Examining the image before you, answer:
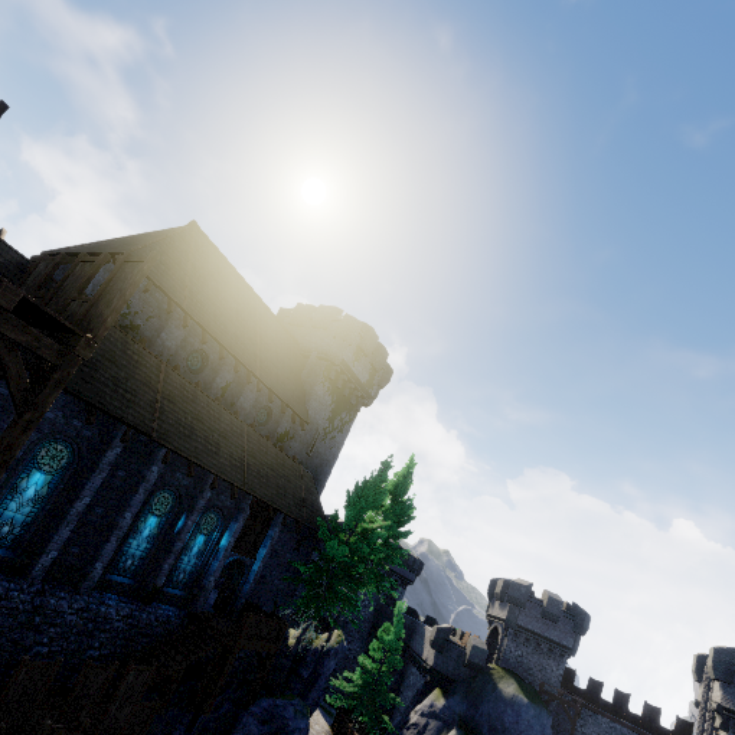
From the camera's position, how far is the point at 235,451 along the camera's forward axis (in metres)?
22.2

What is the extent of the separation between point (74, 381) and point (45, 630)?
27.6ft

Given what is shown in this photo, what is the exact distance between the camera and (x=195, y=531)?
2016 cm

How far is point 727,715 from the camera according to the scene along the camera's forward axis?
26674 mm

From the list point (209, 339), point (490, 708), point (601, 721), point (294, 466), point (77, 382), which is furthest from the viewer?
point (601, 721)

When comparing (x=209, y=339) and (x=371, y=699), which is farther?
(x=371, y=699)

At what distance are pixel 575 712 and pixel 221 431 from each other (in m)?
33.6

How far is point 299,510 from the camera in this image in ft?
85.6

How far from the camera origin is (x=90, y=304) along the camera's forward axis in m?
9.37

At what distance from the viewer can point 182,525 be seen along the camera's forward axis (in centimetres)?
1914

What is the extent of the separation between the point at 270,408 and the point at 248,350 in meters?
3.98

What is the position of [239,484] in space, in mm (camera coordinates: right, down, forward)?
(-6154, 5708, 21502)

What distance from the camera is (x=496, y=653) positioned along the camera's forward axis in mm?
36811

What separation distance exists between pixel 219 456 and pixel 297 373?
1144 cm

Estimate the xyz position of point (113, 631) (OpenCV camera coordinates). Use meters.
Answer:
(-9.71, 10.12, 16.42)

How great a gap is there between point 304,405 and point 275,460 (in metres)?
5.73

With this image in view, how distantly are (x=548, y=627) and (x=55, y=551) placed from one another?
37010 mm

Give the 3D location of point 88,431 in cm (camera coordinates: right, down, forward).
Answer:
(-980, 230, 1563)

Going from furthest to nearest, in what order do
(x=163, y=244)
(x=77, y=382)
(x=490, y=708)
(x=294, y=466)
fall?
(x=490, y=708)
(x=294, y=466)
(x=163, y=244)
(x=77, y=382)

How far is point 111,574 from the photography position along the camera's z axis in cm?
1694

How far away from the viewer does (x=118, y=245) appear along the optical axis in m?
21.0

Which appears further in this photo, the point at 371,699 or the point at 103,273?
the point at 371,699
